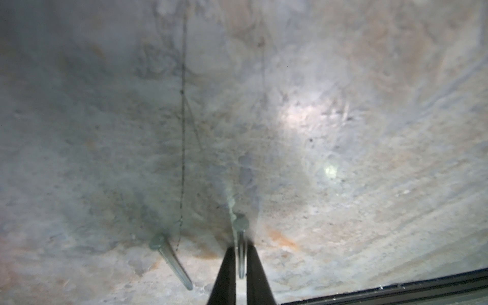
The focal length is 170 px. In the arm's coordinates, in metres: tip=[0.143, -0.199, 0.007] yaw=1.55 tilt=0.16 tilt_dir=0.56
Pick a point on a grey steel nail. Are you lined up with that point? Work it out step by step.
Grey steel nail: pixel (239, 227)
Going straight down, the gripper lands at: (240, 252)
Offset right in the image ≈ 0.000 m
Offset up in the image ≈ 0.024 m
Image right, in the arm's axes = (cos(yaw), sin(yaw)) = (cos(1.55), sin(1.55)) = (0.021, 1.000)
Image up, in the arm's axes = (-sin(yaw), cos(yaw)) = (-1.000, 0.021)
Move = offset right * image right + offset up * image up = 0.000 * (0.021, 1.000) + 0.024 * (-1.000, 0.021) = (-0.024, 0.001) m
Goal = tip + move = (0.143, -0.199) + (-0.024, 0.001) = (0.119, -0.198) m
Distance to move = sqrt((-0.024)^2 + 0.001^2) = 0.024 m
Lined up (within 0.02 m)? 0.024 >= 0.02, so no
